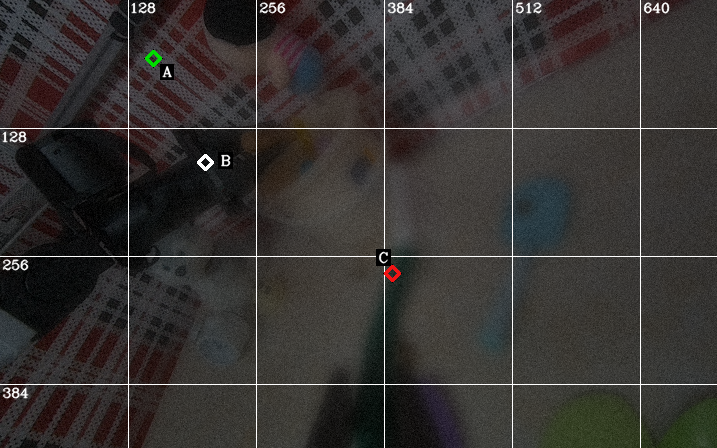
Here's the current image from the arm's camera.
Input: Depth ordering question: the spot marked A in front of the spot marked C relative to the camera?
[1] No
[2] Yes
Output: 1
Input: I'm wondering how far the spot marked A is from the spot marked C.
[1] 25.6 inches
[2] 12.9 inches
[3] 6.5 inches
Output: 1
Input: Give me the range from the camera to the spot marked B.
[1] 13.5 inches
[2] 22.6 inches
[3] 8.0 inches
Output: 1
